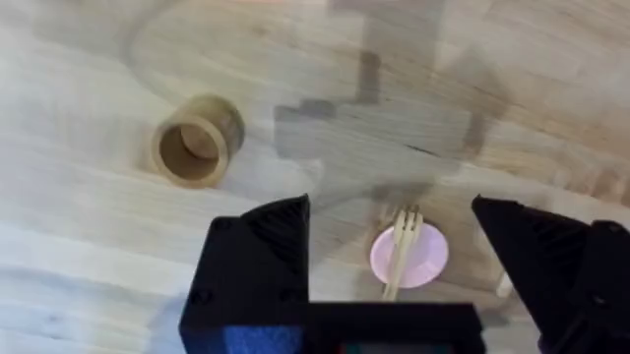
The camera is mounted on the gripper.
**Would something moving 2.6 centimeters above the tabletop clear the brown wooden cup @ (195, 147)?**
no

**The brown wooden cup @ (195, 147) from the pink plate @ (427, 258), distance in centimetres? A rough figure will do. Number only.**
26

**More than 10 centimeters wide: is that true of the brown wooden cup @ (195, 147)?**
no

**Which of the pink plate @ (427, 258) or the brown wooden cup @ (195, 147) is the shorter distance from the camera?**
brown wooden cup

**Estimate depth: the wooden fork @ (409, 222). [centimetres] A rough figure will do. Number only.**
35

